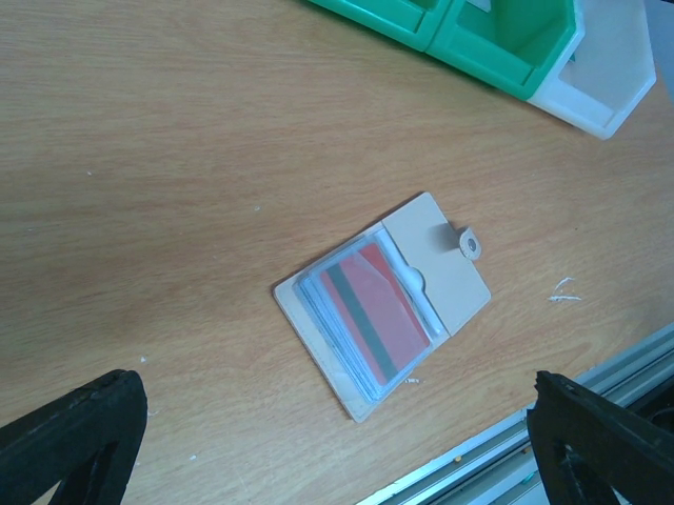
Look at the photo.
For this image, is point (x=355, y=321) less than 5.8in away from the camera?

no

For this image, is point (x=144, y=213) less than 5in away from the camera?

no

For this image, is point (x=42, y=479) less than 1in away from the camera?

no

